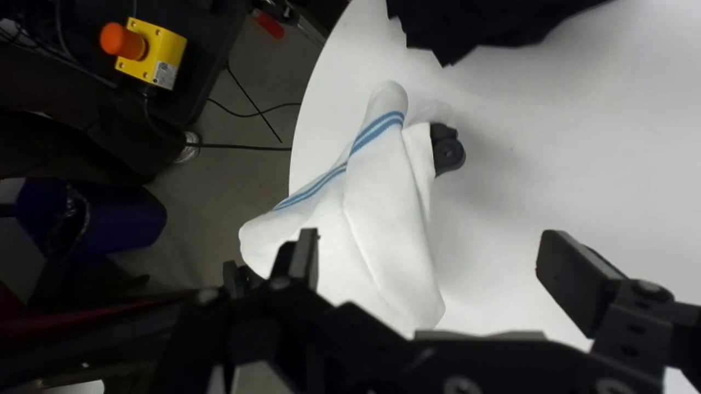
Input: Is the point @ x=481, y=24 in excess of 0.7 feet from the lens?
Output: yes
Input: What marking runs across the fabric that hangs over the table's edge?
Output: It has blue stripes running across it.
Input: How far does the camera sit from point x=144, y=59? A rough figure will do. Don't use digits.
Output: two feet
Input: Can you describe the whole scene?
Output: A white, curved-edge table fills much of the right side, with a blue-striped white cloth hanging over its edge and a dark, fabric-like item at the top. Black gripper parts reach in from the bottom. To the left, beyond the table, there is a grey floor with cables, a yellow box with an orange-red button, and a dark blue object.
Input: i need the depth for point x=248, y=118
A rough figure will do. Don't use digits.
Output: five feet
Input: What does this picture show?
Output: It shows a robot gripper's view of a white table with a white cloth draped over its edge and a dark cloth-like item near the top.
